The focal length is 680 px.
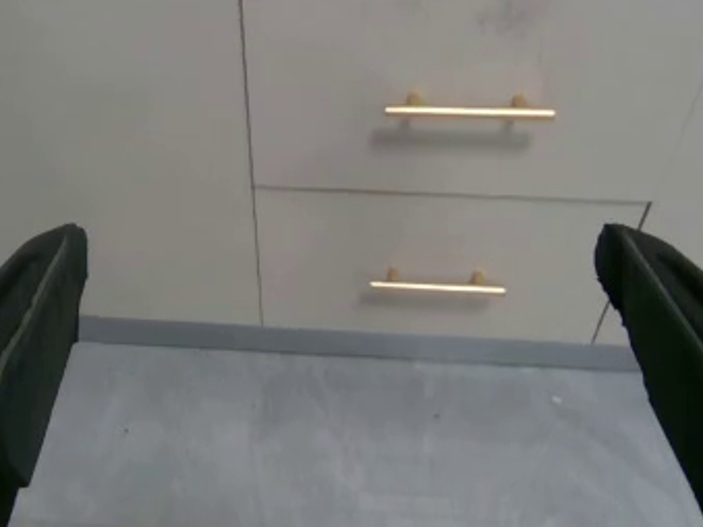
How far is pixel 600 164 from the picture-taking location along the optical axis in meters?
0.699

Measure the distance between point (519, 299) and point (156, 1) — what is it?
0.530 m

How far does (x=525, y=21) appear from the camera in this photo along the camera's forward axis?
591 mm

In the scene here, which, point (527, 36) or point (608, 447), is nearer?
point (527, 36)

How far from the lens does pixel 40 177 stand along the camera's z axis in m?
0.723

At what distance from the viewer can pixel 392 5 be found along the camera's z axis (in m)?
0.580

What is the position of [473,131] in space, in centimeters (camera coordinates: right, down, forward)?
(11.7, -12.8, 67.1)

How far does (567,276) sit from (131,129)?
0.512m

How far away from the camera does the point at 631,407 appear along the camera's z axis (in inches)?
34.41

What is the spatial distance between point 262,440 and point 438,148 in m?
0.391

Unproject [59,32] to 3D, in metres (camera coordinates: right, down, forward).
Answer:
(-0.267, -0.212, 0.600)

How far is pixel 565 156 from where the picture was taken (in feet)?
2.266

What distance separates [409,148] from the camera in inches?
26.92

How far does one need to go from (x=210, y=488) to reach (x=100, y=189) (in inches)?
13.92

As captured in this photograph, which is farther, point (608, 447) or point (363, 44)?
point (608, 447)

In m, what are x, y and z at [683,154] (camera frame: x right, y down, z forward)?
(0.321, -0.106, 0.688)

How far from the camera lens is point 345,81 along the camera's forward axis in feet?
2.071

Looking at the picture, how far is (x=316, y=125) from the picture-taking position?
665mm

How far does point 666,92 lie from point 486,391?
0.409 m

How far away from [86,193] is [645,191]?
1.955ft
